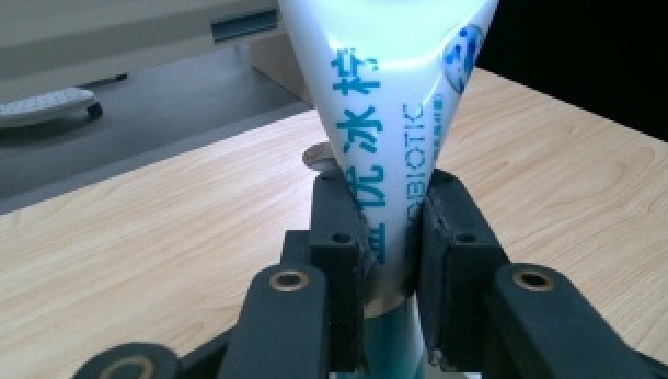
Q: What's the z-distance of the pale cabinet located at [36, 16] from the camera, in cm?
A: 115.2cm
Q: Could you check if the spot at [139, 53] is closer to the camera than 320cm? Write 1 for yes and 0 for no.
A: 1
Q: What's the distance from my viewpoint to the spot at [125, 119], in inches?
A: 72.4in
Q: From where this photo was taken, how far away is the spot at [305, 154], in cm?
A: 42.1cm
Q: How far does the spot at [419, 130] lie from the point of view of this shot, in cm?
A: 8.7cm
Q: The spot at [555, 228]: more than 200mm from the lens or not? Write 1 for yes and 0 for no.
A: 1
